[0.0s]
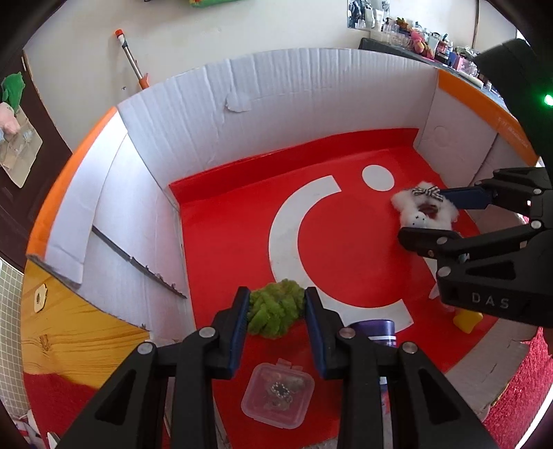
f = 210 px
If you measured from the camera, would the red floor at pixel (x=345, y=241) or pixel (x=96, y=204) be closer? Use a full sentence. Between pixel (x=96, y=204) and the red floor at pixel (x=345, y=241), the nearer to the camera turns out to be pixel (x=96, y=204).
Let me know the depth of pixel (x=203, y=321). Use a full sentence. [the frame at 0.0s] Along the camera's viewing axis, pixel (x=203, y=321) is 12.5 cm out.
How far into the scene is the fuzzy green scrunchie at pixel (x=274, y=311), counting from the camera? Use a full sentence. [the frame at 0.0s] The distance between the lens and the fuzzy green scrunchie at pixel (x=274, y=311) is 10.1 cm.
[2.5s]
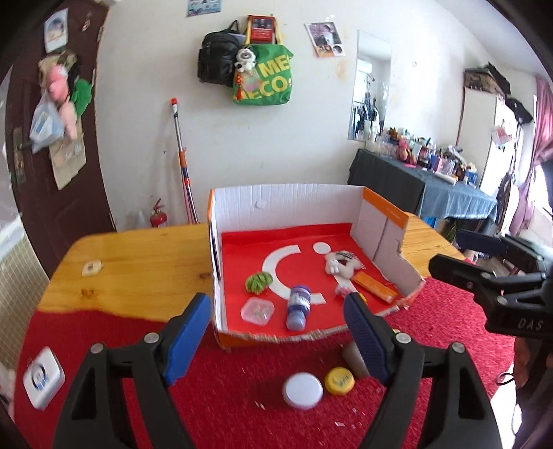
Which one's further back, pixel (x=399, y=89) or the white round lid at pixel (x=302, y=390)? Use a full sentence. In this photo, of pixel (x=399, y=89) and the white round lid at pixel (x=302, y=390), the more distant one is pixel (x=399, y=89).
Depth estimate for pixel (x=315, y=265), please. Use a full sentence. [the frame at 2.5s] The z-distance from the camera to pixel (x=315, y=265) is 34.5 cm.
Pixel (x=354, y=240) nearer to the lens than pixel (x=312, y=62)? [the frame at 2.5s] yes
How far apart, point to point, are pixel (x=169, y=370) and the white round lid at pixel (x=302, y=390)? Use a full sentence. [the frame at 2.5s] The vector from pixel (x=169, y=370) to the white round lid at pixel (x=302, y=390) has a length of 16.5 cm.
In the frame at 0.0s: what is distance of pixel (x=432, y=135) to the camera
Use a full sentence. The estimated depth of pixel (x=432, y=135) from the camera is 16.1 cm.
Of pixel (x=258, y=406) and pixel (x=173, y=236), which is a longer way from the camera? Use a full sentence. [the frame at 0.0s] Between pixel (x=258, y=406) and pixel (x=173, y=236), the object deeper in the scene is pixel (x=173, y=236).
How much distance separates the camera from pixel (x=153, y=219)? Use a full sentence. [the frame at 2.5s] The distance between the lens and pixel (x=153, y=219) is 128.1 cm.
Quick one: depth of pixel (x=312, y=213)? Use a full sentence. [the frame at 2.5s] The depth of pixel (x=312, y=213) is 38.2 cm.
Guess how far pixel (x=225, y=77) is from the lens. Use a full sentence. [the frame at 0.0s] The depth of pixel (x=225, y=77) is 10.3 cm.
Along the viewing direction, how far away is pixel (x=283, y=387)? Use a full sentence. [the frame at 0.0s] Pixel (x=283, y=387) appears at a camera distance of 9.0 cm.
